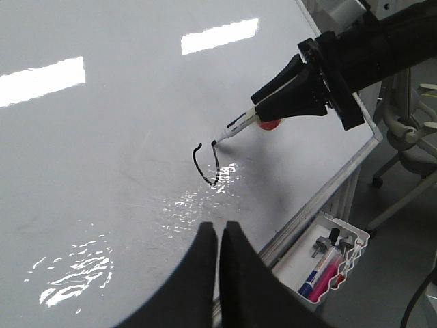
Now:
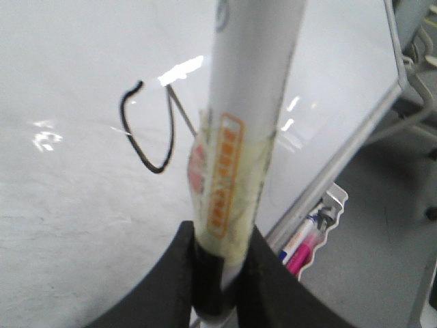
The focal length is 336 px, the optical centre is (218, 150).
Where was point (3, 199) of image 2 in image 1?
[153, 191]
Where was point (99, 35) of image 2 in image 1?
[181, 125]
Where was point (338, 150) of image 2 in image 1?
[329, 181]
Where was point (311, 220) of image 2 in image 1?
[334, 248]
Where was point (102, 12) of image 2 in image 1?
[181, 116]
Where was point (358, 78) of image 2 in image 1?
[335, 134]
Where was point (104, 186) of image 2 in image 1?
[190, 189]
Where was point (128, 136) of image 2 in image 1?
[197, 167]
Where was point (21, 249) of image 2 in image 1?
[161, 213]
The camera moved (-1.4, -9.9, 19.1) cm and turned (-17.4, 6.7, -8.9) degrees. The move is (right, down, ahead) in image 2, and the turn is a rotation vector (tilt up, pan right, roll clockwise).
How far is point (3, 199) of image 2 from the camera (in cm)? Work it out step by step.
Same point in image 1: (153, 191)
Lens distortion: small
Without the rotation = (153, 191) rotated by (17.4, -6.7, 8.9) degrees = (112, 74)
Disparity in y = 74 - 199 = -125 px
Pixels from centre = 74 - 150 = -76 px
Depth = (focal length · move down - pixels from centre · move ahead) / disparity = (336 · (-9.9) - (-76) · 19.1) / (-125) = (-3326.4 - (-1451.6)) / (-125) = -1874.8 / (-125) = 15.0 cm
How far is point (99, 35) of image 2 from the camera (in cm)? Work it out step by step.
Same point in image 1: (181, 125)
Lens distortion: small
Without the rotation = (181, 125) rotated by (17.4, -6.7, 8.9) degrees = (149, 6)
Disparity in x = 149 - 99 = 50 px
Pixels from centre = 149 - 218 = -69 px
Depth = (focal length · move right - pixels from centre · move ahead) / disparity = (336 · (-1.4) - (-69) · 19.1) / 50 = (-470.4 - (-1317.9)) / 50 = 847.5 / 50 = 16.9 cm
